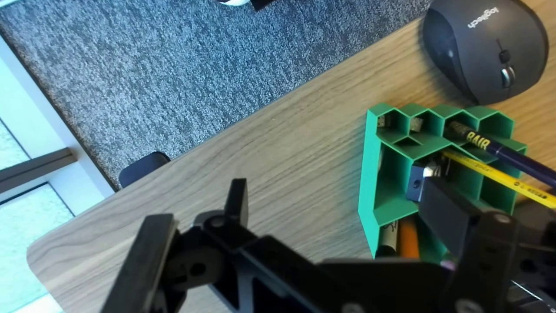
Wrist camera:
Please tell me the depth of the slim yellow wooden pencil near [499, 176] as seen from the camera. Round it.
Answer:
I'd say 22 centimetres.
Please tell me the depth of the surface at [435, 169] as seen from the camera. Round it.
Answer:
I'd say 24 centimetres.
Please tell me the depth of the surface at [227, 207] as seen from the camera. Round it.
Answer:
I'd say 13 centimetres.
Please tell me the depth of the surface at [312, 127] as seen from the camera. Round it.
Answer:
I'd say 31 centimetres.
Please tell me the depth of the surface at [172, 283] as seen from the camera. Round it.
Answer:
I'd say 11 centimetres.
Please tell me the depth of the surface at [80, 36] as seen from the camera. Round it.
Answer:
I'd say 108 centimetres.
